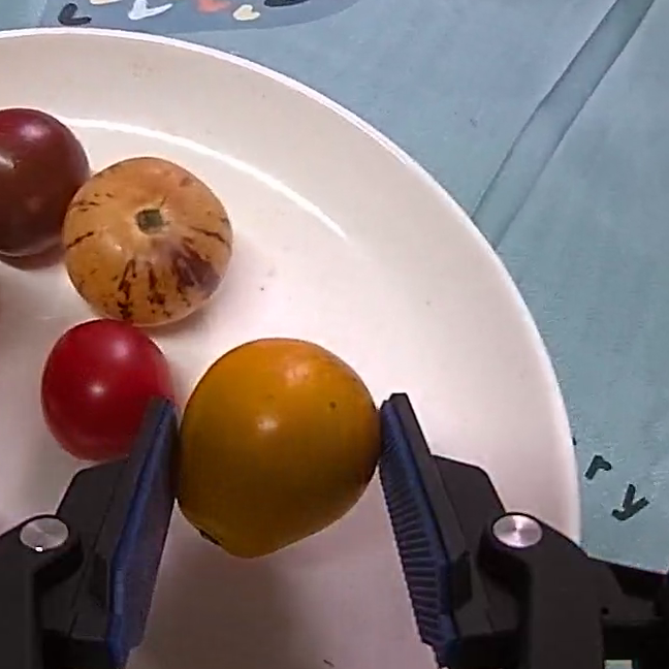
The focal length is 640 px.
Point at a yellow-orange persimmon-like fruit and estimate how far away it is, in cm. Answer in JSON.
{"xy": [278, 448], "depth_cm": 10.5}
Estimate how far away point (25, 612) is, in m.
0.061
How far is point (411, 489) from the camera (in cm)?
9.2
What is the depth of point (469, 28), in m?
0.274
